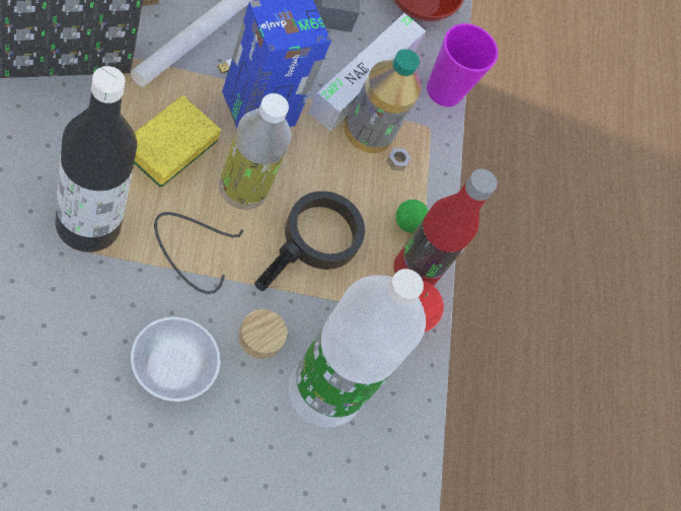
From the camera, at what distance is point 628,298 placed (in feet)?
7.302

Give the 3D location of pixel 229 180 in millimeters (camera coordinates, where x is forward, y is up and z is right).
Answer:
(1349, 89, -132)

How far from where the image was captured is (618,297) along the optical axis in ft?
7.284

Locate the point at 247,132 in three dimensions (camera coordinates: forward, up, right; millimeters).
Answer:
(1265, 138, -104)

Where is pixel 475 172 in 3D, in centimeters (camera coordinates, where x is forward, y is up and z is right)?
(121.7, 8.9, 14.6)

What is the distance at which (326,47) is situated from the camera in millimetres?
1306

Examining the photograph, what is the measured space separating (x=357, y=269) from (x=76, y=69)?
0.425 m

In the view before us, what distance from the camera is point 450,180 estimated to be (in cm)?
148.8

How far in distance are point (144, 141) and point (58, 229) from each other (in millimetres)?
152

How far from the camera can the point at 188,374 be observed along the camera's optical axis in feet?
4.187

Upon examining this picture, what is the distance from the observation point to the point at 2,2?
124.9cm

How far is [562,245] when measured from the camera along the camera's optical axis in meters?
2.238

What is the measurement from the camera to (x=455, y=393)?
2039 mm

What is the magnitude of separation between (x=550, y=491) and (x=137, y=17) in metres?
1.149

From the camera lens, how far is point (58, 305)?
1.275 m

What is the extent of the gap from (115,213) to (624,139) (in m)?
1.446

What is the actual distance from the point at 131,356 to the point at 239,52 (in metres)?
0.389

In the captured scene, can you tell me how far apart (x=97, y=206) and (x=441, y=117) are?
525mm
